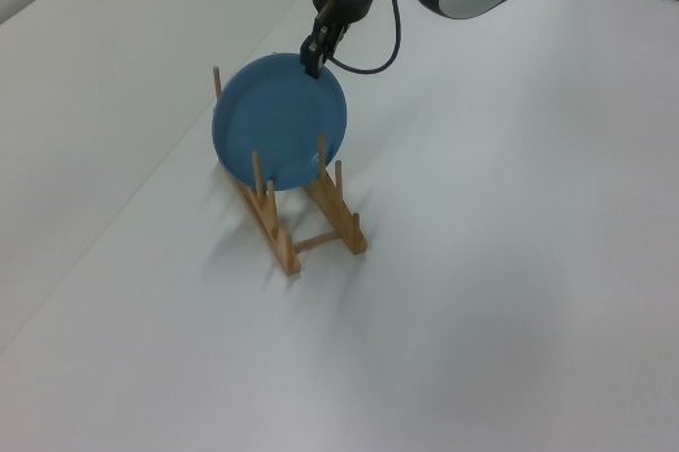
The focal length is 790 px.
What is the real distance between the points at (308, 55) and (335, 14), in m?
0.068
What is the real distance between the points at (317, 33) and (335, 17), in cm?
3.5
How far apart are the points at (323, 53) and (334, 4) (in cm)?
9.7
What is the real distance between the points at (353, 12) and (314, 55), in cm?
7.1
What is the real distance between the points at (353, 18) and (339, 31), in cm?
4.0
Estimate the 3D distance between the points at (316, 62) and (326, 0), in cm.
8.8
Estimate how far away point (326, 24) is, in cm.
96.2
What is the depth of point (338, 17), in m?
0.947
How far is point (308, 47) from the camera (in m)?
0.968
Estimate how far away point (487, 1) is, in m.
0.795
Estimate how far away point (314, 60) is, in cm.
98.7
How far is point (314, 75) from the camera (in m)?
1.067
